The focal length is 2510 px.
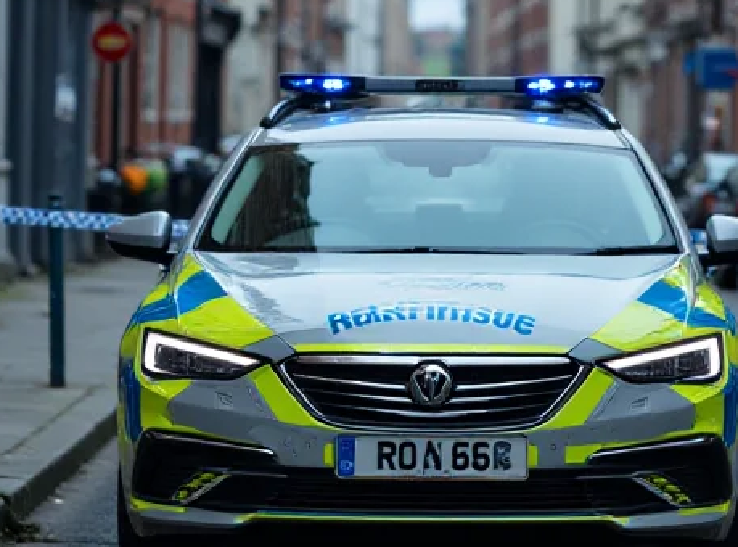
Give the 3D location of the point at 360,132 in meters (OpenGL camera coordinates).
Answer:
(-0.03, 0.50, -8.99)

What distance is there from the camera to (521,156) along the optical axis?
29.0ft

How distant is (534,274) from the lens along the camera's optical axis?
25.8ft

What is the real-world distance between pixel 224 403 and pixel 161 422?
222 mm

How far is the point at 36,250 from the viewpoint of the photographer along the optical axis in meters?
26.9

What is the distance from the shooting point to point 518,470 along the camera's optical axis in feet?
23.6

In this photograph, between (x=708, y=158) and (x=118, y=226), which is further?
(x=708, y=158)

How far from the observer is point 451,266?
794cm

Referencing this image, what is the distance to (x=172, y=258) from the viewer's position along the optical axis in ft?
28.5

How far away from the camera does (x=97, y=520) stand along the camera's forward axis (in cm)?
959

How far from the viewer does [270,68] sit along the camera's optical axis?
74.3 metres

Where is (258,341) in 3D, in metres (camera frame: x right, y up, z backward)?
(-0.32, -0.20, -7.31)

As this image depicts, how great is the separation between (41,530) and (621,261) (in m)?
2.52

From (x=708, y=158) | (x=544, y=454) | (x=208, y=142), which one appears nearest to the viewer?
(x=544, y=454)

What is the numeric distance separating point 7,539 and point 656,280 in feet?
8.71

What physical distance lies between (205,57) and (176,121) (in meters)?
6.74

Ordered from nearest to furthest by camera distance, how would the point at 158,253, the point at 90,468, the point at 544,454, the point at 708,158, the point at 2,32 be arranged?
the point at 544,454, the point at 158,253, the point at 90,468, the point at 2,32, the point at 708,158

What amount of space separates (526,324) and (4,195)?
1829 centimetres

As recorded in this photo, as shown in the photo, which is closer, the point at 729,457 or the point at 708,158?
the point at 729,457

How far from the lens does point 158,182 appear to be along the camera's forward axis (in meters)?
33.3

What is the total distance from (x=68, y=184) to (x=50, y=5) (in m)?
2.61

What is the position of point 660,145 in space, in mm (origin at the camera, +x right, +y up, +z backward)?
(8249, 3623, -71029)

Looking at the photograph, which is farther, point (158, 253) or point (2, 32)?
point (2, 32)
